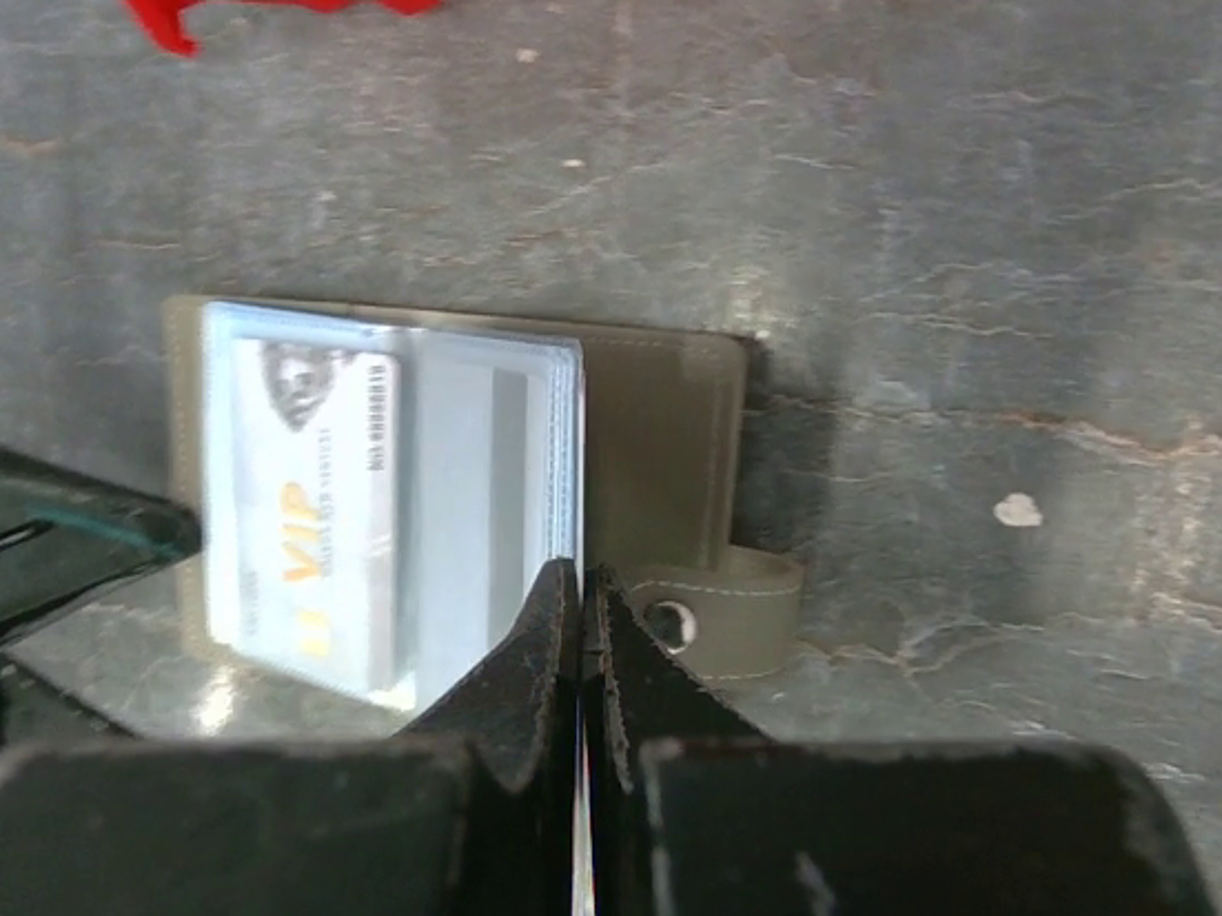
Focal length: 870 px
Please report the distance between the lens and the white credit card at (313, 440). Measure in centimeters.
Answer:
21.0 centimeters
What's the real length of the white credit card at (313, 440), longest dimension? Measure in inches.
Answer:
3.4 inches
